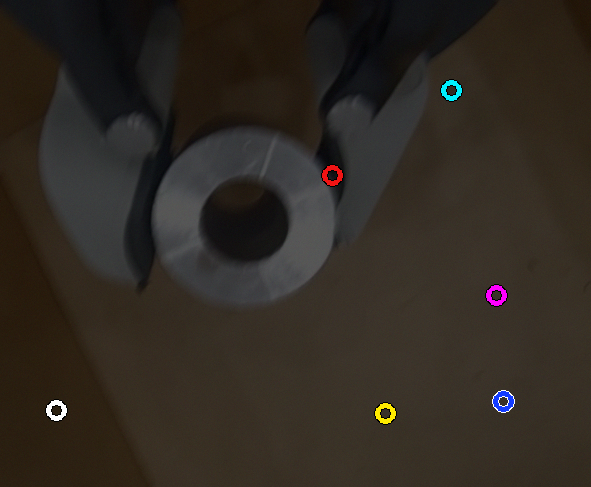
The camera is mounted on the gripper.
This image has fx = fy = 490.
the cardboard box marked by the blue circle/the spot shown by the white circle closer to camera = The spot shown by the white circle.
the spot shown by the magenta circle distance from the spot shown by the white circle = 143 millimeters.
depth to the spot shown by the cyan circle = 168 millimeters.
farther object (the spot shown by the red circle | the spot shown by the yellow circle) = The spot shown by the yellow circle.
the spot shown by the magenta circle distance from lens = 170 millimeters.
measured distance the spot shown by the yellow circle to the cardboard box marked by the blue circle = 39 millimeters.
